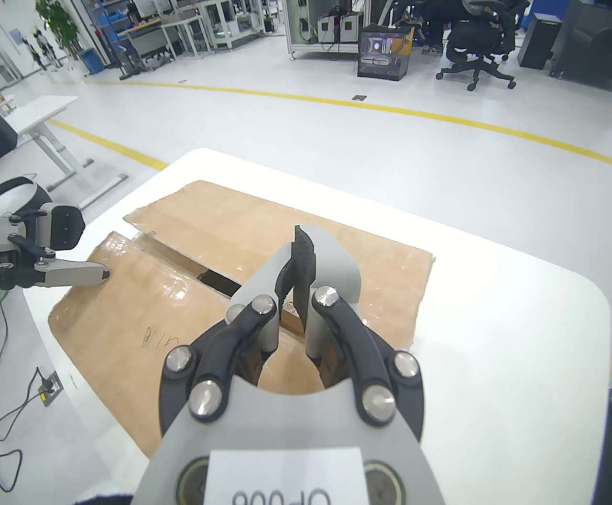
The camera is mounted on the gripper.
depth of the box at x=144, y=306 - 21.0 cm.
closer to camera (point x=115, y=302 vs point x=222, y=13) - Point x=115, y=302.
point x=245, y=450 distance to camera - 4.9 cm.
